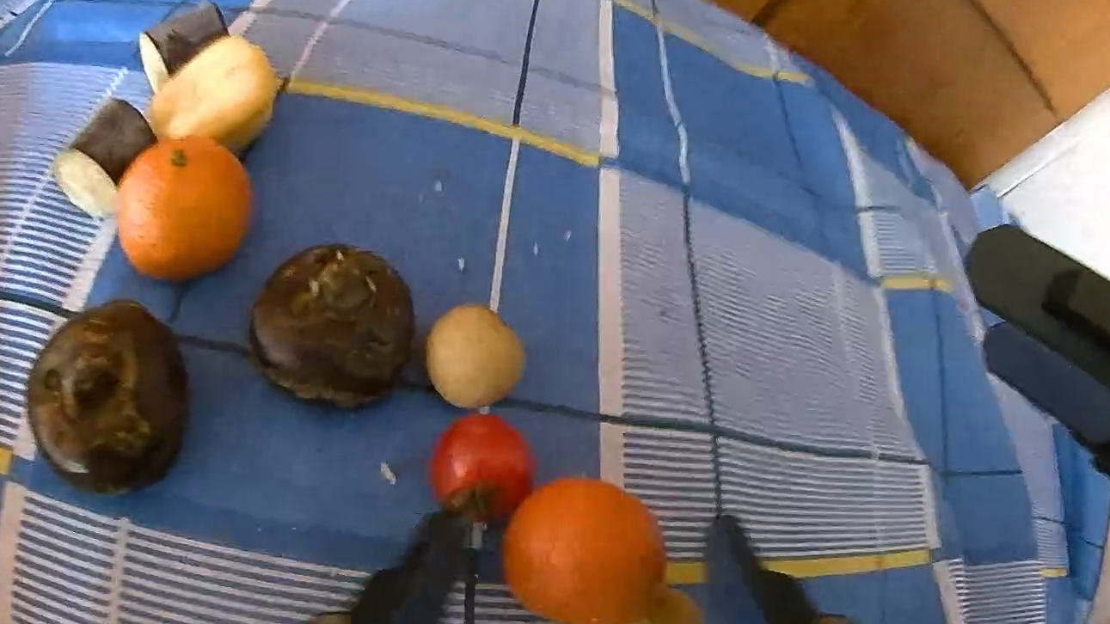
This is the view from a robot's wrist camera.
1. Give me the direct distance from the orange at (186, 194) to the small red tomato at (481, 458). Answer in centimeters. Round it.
10
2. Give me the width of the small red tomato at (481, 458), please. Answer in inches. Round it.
1
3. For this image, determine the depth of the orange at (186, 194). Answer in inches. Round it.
4
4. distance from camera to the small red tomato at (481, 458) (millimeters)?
123
